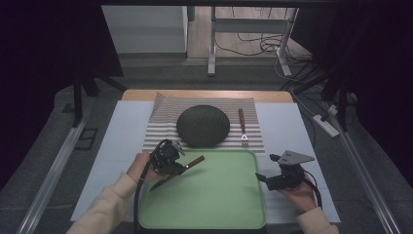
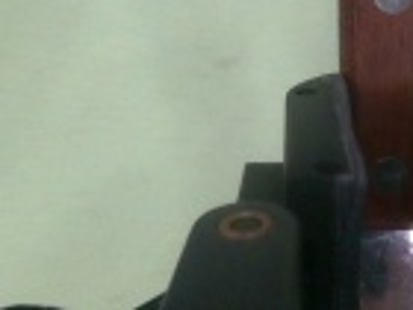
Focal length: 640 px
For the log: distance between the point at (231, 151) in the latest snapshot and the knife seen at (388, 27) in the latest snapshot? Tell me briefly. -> Around 5.1 cm, point to point.
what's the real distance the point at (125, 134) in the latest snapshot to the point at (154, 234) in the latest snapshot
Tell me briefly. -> That's roughly 2.1 cm.
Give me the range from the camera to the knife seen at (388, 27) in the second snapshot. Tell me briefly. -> About 9.3 cm from the camera.
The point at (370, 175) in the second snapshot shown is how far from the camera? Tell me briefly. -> The depth is 9.7 cm.
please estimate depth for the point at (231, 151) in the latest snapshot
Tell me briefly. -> The depth is 13.5 cm.
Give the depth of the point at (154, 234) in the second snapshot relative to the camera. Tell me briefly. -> 13.5 cm.
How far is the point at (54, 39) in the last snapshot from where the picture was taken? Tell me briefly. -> Looks like 14.1 cm.
